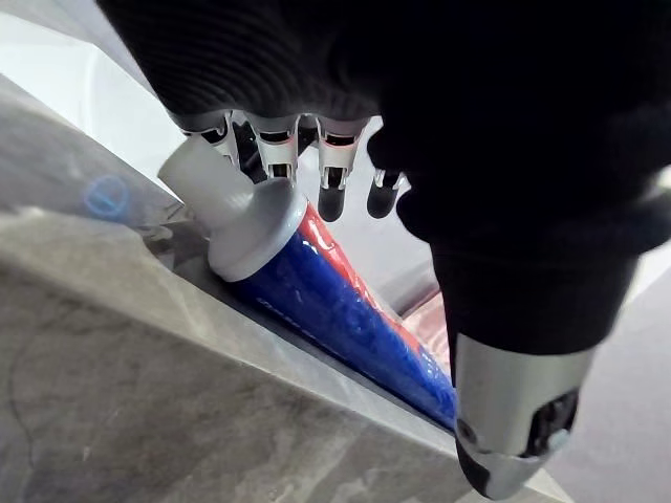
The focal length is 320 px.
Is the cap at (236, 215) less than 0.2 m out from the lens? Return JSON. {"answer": true}
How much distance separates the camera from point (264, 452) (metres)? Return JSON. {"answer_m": 0.092}
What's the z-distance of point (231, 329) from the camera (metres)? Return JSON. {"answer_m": 0.079}
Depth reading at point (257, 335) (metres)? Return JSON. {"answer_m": 0.086}
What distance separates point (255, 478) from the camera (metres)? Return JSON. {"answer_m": 0.096}
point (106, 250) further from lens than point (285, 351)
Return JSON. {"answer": false}
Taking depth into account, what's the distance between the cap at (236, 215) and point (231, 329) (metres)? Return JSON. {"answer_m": 0.034}
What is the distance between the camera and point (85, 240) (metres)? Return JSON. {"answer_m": 0.066}
